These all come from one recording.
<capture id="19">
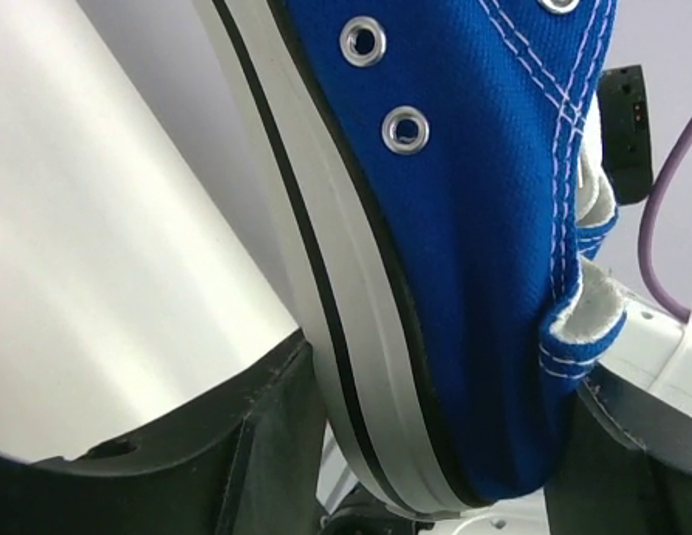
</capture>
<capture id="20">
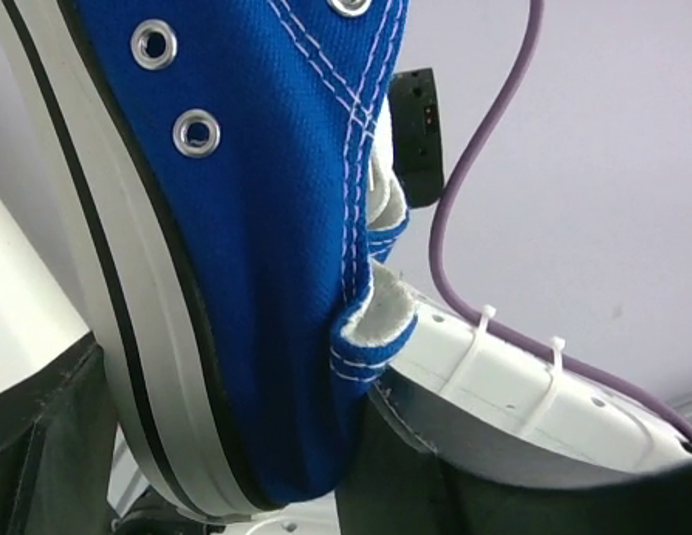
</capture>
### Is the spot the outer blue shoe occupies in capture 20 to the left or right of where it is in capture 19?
left

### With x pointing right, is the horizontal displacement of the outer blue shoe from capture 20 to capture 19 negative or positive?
positive

